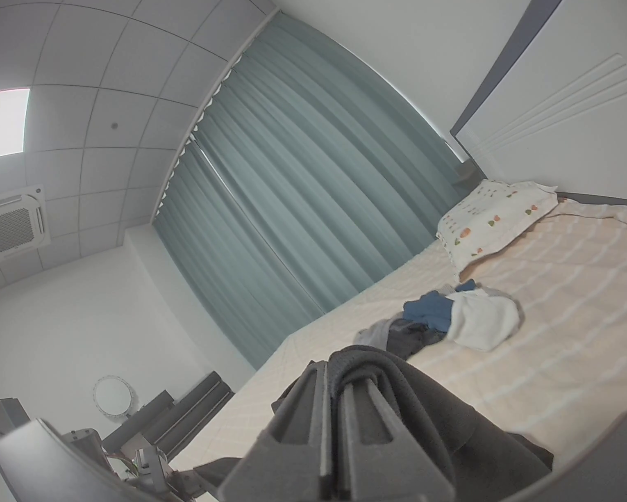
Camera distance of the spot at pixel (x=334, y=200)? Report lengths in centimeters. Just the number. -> 170
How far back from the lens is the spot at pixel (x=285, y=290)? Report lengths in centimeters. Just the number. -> 215
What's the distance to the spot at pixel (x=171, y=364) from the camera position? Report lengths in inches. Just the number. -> 93
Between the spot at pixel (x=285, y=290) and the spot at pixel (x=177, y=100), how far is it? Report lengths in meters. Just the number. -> 2.28
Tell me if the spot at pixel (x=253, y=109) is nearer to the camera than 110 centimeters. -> No
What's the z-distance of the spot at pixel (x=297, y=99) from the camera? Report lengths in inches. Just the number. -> 62
